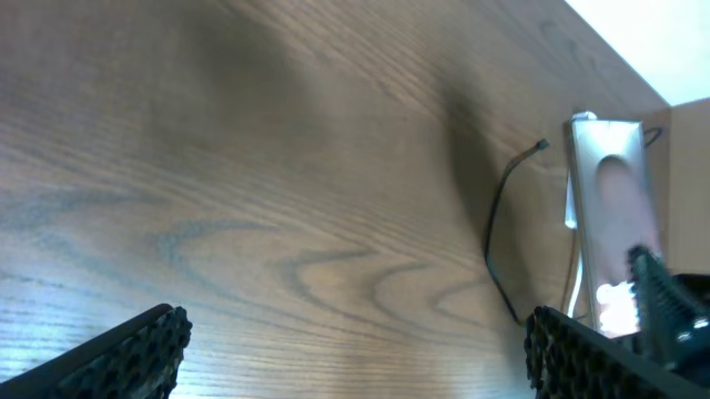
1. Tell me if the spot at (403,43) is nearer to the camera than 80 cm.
Yes
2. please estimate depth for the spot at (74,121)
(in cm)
26.6 cm
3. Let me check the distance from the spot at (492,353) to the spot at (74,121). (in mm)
528 mm
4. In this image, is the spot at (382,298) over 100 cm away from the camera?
No
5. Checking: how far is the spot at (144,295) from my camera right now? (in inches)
11.2 in
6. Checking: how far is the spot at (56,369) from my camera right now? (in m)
0.061 m
